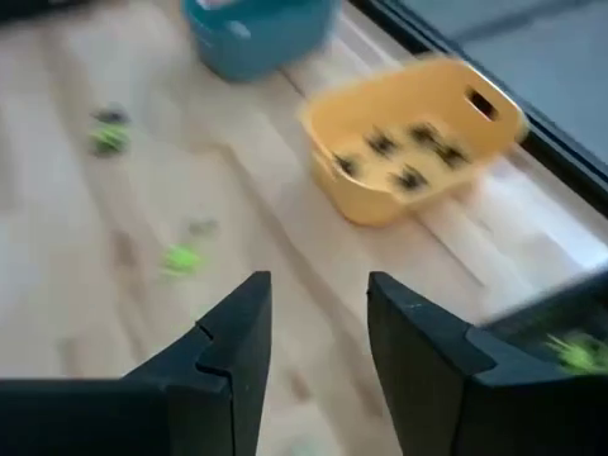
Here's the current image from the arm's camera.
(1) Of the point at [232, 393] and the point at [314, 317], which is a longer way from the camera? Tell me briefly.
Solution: The point at [314, 317] lies farther out.
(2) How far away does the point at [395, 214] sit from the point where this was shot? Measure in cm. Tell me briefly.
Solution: Maybe 31.3 cm.
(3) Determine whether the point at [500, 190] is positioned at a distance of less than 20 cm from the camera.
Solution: no
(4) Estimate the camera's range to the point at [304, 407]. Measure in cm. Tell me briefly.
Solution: Somewhere near 24.9 cm.
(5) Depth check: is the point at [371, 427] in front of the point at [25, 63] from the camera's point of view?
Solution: yes
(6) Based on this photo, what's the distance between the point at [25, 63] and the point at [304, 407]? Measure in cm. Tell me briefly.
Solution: They're about 45.1 cm apart.
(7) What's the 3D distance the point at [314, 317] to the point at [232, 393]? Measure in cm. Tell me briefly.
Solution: Roughly 22.6 cm in a straight line.
